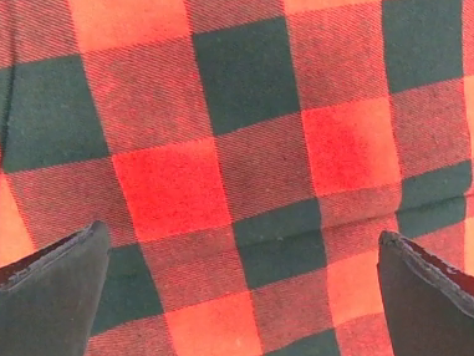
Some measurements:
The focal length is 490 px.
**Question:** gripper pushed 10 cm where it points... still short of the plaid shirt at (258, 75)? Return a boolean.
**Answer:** false

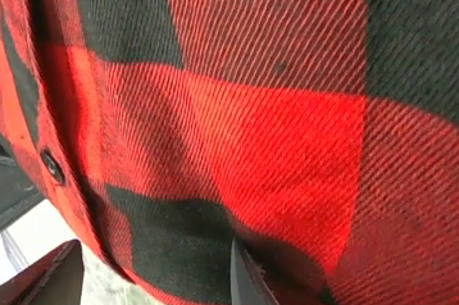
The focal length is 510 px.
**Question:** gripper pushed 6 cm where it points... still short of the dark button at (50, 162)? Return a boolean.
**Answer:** false

